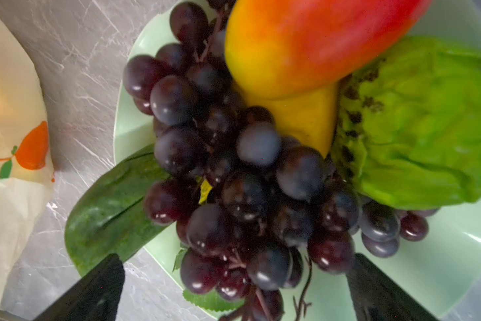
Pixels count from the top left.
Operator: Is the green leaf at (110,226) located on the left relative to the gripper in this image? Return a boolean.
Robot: True
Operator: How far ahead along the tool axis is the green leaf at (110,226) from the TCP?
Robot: I'd say 21 mm.
